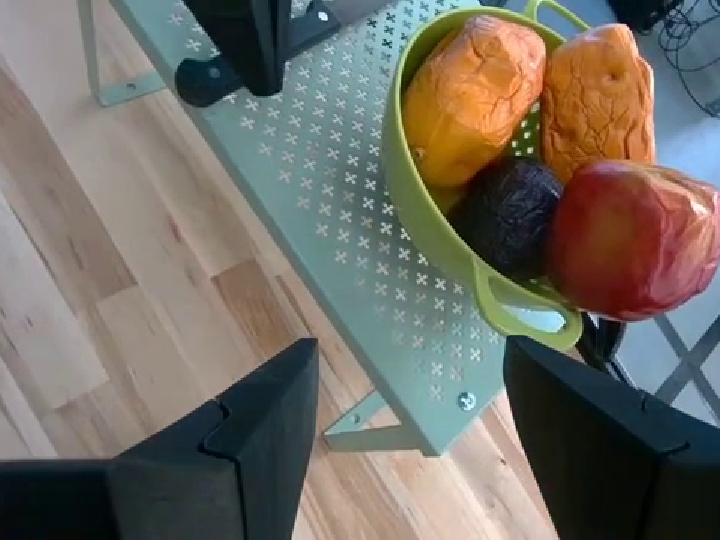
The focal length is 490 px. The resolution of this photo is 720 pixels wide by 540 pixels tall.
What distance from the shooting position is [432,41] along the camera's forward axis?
0.728ft

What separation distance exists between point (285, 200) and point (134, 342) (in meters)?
0.171

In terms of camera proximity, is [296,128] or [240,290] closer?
[296,128]

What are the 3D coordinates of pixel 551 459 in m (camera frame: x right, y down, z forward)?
(0.033, 0.033, 0.083)

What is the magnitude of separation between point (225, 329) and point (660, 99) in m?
2.595

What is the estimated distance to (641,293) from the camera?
0.166 meters

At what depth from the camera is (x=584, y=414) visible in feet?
0.238

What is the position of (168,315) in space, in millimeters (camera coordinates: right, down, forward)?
(-135, 32, 346)

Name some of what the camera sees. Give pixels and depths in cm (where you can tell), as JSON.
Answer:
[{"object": "bowl", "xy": [515, 306]}, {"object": "red apple", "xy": [636, 239], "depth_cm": 16.3}]

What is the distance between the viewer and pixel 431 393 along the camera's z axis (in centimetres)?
23.8

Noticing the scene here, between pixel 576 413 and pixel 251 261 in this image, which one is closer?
pixel 576 413

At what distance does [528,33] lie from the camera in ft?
0.716

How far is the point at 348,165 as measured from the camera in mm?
260

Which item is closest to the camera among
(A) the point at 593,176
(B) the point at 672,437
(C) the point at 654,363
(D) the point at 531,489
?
(B) the point at 672,437

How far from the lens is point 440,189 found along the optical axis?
0.743ft

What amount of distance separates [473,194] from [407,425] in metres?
0.114

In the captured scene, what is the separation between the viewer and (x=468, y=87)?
0.199m

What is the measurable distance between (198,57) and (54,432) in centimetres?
23.8
